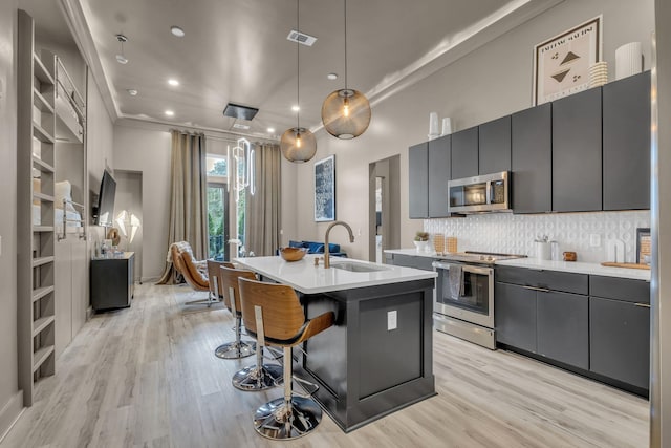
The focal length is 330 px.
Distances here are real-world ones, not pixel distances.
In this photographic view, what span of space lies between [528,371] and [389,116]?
161 inches

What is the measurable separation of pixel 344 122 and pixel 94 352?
3.32 m

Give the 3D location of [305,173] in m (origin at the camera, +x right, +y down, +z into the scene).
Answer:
(-0.76, -1.27, 8.33)

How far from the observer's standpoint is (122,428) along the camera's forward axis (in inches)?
80.8

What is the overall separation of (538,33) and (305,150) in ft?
8.82

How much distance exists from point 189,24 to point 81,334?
148 inches

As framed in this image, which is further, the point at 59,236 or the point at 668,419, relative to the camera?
the point at 59,236

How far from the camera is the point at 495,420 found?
211cm

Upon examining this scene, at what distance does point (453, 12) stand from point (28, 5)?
4.14 metres

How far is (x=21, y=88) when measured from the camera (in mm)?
2297

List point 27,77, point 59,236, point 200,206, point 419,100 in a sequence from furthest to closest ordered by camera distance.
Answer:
point 200,206, point 419,100, point 59,236, point 27,77

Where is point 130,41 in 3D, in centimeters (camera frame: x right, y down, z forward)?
(-253, -225, 405)

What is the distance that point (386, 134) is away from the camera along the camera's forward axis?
18.1ft

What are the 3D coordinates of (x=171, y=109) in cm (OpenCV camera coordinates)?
(-320, -223, 641)

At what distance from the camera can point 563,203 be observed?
2924mm

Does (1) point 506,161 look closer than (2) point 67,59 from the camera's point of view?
Yes

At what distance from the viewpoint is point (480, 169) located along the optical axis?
3.64 meters

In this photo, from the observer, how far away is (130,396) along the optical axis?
244cm

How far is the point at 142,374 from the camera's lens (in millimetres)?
2807

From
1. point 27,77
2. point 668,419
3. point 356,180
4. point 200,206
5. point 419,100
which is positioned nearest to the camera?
point 668,419

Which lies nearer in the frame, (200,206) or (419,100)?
(419,100)

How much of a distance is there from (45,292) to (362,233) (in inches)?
176

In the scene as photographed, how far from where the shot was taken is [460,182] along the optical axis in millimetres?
3846
